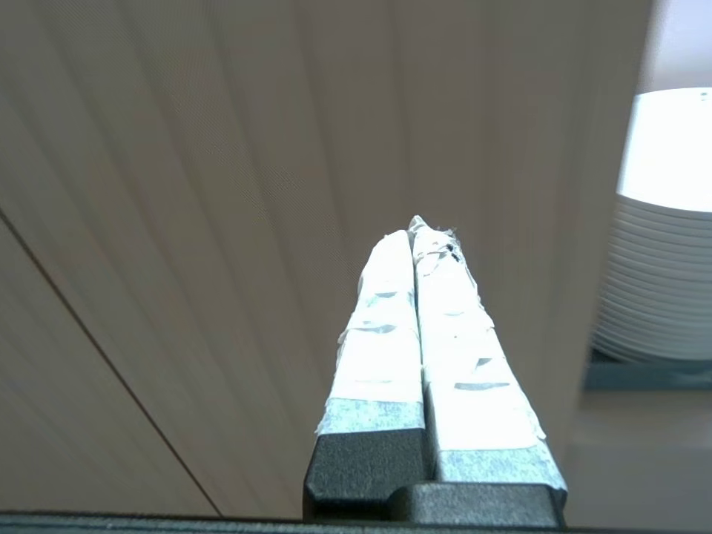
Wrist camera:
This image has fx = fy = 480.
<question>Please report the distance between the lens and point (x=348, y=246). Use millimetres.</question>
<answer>337 millimetres</answer>
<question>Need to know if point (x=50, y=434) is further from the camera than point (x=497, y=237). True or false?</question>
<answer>True</answer>
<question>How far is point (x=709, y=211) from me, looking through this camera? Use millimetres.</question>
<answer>383 millimetres</answer>
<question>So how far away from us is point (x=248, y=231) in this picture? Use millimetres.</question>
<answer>343 millimetres</answer>
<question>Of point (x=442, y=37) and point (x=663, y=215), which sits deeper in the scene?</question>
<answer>Point (x=663, y=215)</answer>
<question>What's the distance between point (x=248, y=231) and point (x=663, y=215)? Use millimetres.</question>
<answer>345 millimetres</answer>
